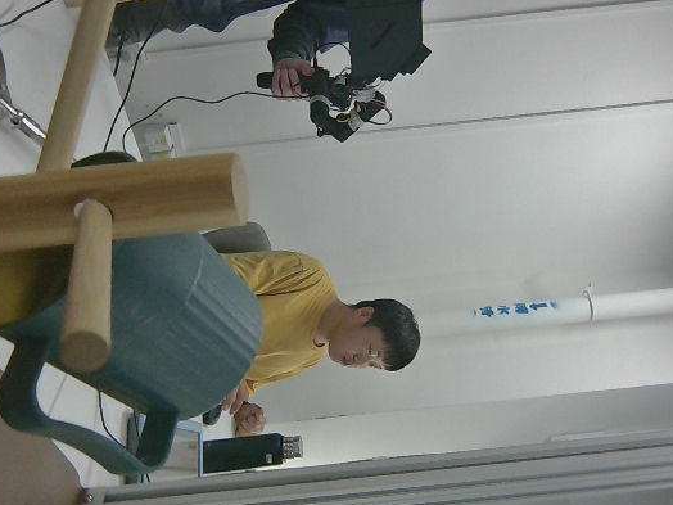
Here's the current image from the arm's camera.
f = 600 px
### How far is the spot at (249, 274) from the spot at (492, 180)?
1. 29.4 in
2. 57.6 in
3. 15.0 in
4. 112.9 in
2. 57.6 in

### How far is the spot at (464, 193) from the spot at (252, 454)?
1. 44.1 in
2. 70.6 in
2. 70.6 in

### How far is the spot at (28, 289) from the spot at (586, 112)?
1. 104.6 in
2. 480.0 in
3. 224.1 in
1. 104.6 in

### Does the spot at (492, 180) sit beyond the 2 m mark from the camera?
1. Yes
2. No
1. Yes

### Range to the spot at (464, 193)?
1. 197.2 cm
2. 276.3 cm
2. 276.3 cm

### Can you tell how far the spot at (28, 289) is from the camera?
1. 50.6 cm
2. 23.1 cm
2. 23.1 cm

